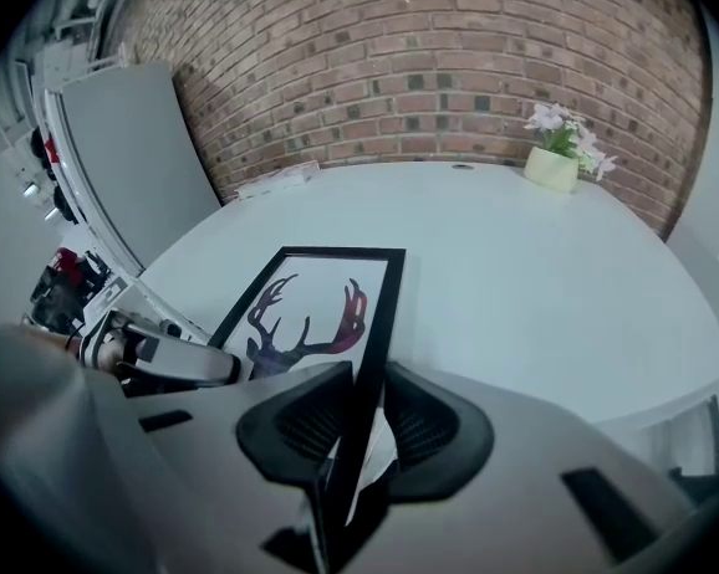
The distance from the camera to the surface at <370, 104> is 40 centimeters.
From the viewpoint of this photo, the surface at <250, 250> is 27 centimeters away.
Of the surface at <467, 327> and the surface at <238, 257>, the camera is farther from the surface at <238, 257>.
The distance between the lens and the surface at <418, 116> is 39 centimeters.
